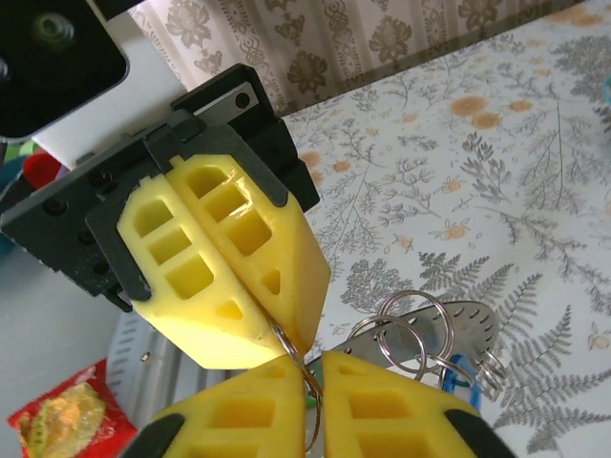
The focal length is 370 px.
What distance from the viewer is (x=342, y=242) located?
358 mm

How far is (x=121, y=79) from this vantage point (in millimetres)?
117

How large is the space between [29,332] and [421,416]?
0.514 m

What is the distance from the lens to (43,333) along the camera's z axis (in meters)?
0.421

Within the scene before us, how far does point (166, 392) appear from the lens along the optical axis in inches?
12.27

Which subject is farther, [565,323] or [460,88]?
[460,88]

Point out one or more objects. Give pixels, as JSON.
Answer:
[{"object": "blue key", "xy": [460, 377]}]

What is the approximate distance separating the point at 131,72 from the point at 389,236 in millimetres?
264

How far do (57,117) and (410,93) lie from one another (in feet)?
1.515

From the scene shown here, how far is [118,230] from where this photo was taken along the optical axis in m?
0.106

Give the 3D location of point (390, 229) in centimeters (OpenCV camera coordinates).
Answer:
(7.7, 0.1, 34.7)

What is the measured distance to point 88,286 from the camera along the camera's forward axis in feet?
0.450

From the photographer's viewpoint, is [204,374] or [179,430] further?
[204,374]

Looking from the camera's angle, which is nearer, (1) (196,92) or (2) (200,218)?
(2) (200,218)

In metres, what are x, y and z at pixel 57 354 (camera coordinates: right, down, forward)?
(-0.265, 0.133, 0.390)

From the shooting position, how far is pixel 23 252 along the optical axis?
57.9 centimetres

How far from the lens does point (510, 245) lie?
0.291m

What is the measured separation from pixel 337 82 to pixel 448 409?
0.634 metres
